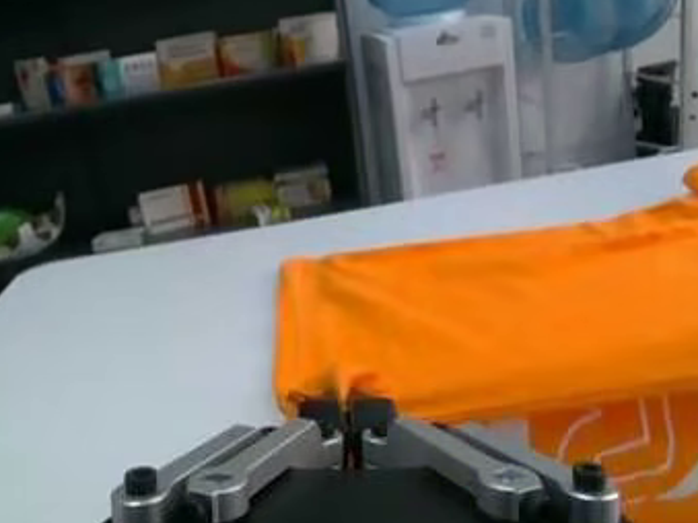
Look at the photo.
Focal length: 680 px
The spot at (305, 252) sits 57.5 cm from the camera.
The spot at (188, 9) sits 177.8 cm from the camera.
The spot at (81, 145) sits 184.7 cm from the camera.
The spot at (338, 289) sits 48.5 cm from the camera.
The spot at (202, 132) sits 187.8 cm from the camera.
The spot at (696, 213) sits 51.6 cm from the camera.
